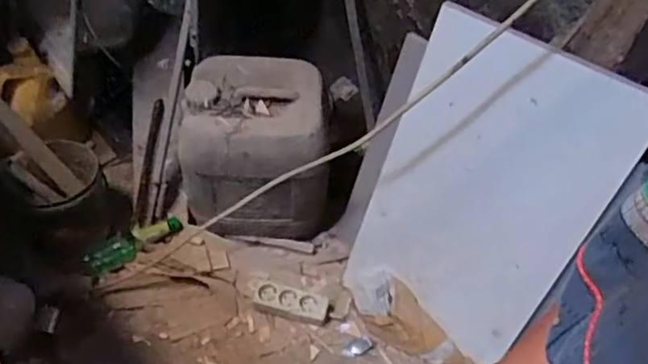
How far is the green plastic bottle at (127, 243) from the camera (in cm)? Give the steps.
Edges: (84, 273), (179, 220)
Actual size ≈ 23.7 cm
Size in the image = sqrt((179 - 84)^2 + (273 - 220)^2) = 109 px
Focal length ≈ 630 px
Distance = focal length * actual size / size in the image = 630 * 23.7 / 109 = 137.0 cm
